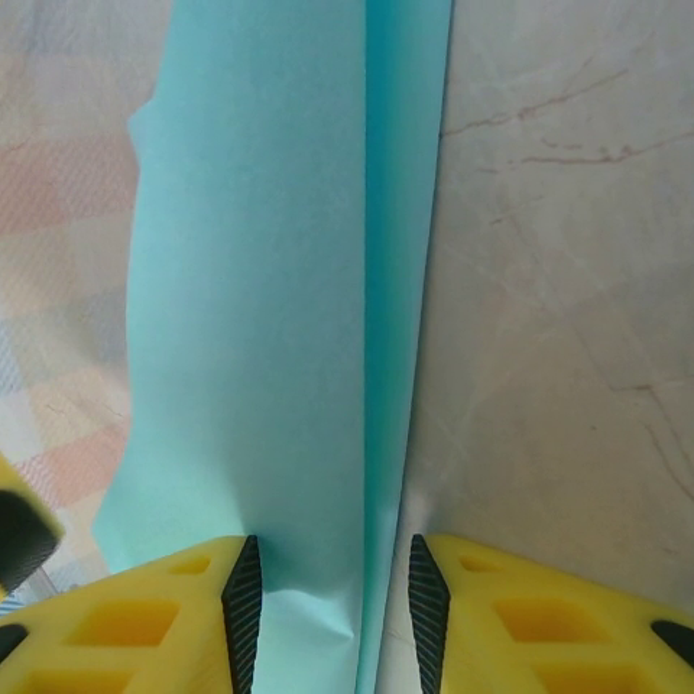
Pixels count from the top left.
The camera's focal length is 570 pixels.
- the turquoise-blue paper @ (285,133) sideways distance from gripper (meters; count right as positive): -0.007
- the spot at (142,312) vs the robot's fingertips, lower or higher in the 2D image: higher
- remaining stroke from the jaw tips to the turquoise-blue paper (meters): 0.015
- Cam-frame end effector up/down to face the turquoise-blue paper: up
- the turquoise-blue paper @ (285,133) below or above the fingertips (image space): above
